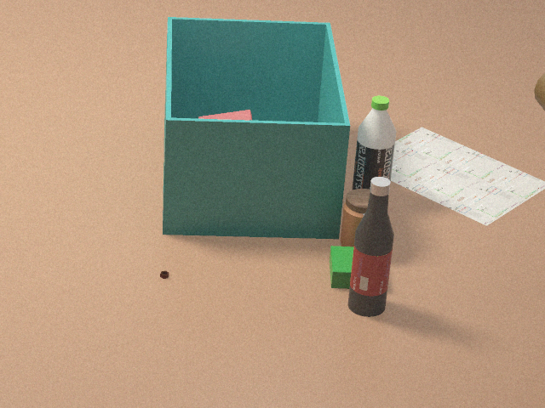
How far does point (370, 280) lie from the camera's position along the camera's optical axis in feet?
8.017

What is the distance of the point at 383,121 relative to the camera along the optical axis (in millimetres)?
2697

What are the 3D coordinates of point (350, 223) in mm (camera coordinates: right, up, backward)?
(129, -33, -2600)

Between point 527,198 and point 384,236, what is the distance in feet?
1.680

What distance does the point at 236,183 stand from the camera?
8.540 feet

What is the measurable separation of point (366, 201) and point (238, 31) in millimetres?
484

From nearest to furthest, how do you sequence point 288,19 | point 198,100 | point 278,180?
point 278,180 → point 198,100 → point 288,19

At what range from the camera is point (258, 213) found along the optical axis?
2636mm

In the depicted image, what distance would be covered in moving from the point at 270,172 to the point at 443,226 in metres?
0.340

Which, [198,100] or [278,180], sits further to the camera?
[198,100]

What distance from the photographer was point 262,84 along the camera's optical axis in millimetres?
2949

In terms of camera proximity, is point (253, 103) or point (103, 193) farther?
point (253, 103)

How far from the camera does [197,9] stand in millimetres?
3444

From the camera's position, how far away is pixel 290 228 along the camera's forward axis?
2.654 m

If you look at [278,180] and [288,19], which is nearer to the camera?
[278,180]

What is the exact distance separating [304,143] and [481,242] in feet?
1.209

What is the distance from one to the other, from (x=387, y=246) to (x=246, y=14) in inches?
45.30

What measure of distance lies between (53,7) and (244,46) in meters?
0.672

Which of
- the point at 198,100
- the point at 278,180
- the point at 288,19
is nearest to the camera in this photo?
the point at 278,180

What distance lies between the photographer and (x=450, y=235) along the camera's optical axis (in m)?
2.703

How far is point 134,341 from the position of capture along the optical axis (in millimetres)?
2385

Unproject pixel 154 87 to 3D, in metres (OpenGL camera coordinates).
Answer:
(-0.234, 0.232, -3.113)

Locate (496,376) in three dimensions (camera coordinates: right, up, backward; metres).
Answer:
(0.337, -0.260, -2.367)
